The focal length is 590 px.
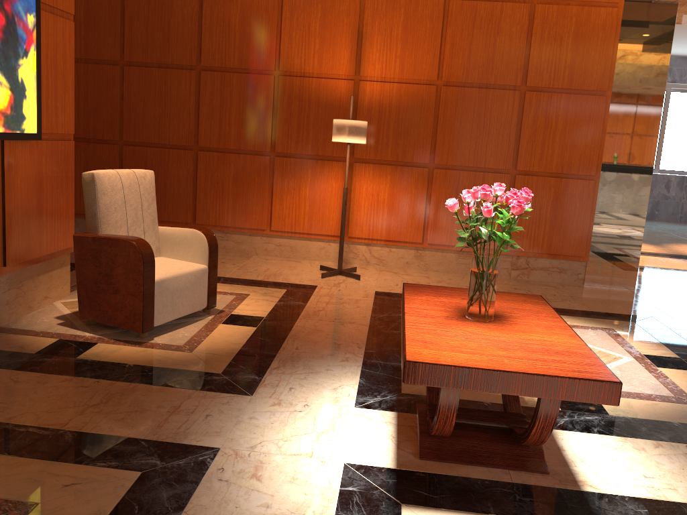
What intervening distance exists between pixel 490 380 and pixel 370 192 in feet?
13.4

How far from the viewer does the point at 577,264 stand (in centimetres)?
593

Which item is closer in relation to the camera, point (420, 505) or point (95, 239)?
point (420, 505)

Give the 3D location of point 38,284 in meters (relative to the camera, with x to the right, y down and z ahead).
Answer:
(-2.03, 0.34, 3.95)

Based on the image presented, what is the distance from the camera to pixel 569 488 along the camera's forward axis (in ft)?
7.51

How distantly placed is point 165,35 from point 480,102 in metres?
3.19

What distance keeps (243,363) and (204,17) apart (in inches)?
155

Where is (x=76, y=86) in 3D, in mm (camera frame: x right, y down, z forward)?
(-2748, -1510, 6109)

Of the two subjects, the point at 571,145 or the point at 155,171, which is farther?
the point at 155,171

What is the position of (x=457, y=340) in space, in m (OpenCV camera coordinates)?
(0.44, 0.41, 2.27)

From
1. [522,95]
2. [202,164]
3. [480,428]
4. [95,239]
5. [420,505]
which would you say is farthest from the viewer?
[202,164]

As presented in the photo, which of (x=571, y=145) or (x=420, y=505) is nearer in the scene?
(x=420, y=505)

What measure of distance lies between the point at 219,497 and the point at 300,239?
13.7 feet

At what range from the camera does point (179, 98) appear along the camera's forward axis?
19.8 ft

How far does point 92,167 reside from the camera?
6221 millimetres

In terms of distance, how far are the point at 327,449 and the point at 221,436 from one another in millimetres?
448

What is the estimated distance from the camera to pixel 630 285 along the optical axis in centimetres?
591

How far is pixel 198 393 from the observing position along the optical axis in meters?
2.88

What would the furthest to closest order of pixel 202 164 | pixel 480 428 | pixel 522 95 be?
pixel 202 164
pixel 522 95
pixel 480 428

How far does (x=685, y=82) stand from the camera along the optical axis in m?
12.5

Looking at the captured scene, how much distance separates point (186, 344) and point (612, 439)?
233 centimetres

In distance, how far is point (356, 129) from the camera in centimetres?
507

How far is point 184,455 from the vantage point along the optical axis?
2327 millimetres
